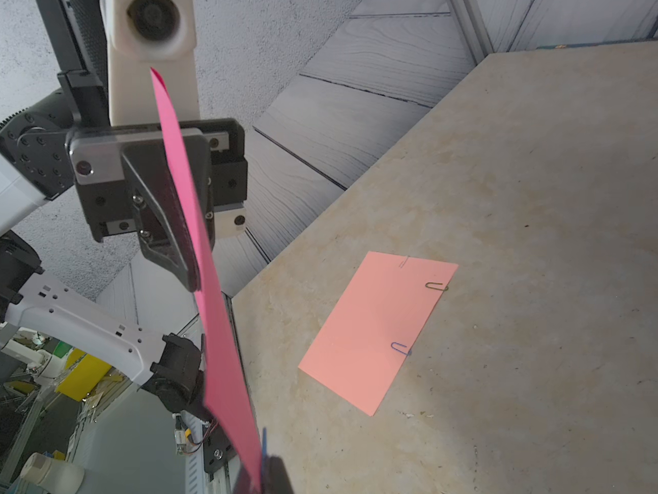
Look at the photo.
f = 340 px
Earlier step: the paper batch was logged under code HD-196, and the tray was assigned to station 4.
### Determine whether point x=380, y=106 or the dark clip @ x=436, y=285 is closer to the camera. Reply in plain English.
Checking point x=380, y=106 against the dark clip @ x=436, y=285, the one with less depth is the dark clip @ x=436, y=285.

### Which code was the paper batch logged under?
HD-196

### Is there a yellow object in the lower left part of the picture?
Yes, a yellow object is visible there.

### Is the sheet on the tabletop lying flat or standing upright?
Lying flat

### how far past point x=53, y=12 is point x=141, y=366, depth-wise
Reply in plain English.
Point x=141, y=366 is more remote from the camera than point x=53, y=12 by 22.6cm.

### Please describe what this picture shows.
A robotic gripper holds a bright pink sheet near a beige tabletop, on which a lighter pink sheet with paperclips attached to its edge is lying.

